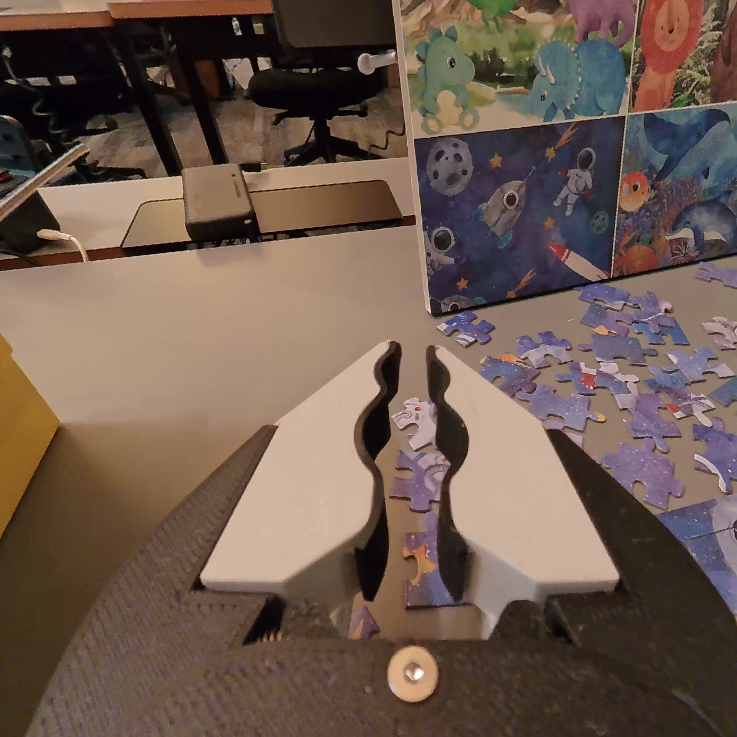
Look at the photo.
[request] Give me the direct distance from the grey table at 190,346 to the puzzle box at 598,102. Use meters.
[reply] Somewhere around 0.31 meters.
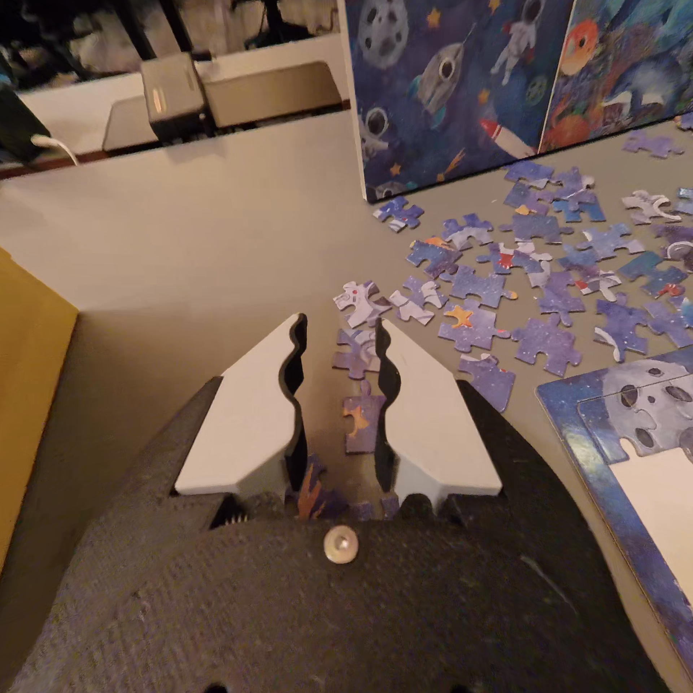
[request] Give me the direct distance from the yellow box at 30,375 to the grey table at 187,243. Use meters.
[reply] Somewhere around 0.13 meters.
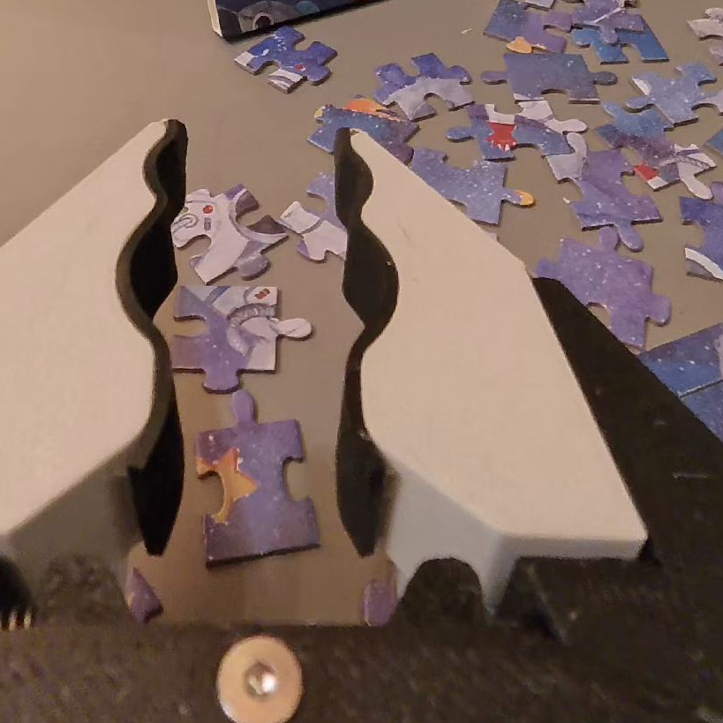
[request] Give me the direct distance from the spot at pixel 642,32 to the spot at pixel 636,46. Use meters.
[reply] Somewhere around 0.01 meters.
